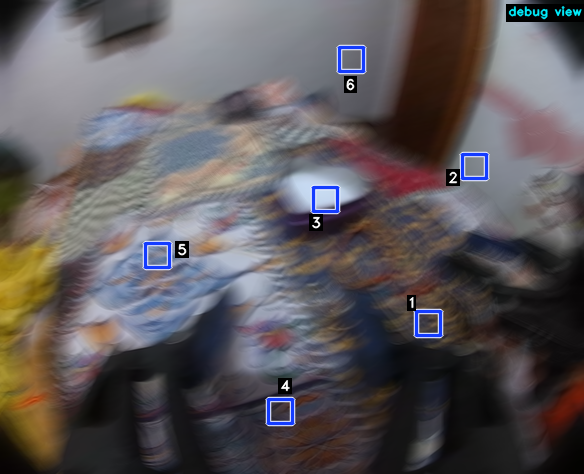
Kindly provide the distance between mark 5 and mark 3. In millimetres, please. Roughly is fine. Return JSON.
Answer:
{"value_mm": 163}
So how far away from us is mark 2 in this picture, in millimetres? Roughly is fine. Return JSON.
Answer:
{"value_mm": 813}
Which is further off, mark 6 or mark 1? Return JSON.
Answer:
{"value": "mark 6"}
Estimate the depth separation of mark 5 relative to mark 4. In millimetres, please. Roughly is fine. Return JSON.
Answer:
{"value_mm": 68}
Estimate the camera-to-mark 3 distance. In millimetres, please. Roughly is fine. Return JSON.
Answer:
{"value_mm": 216}
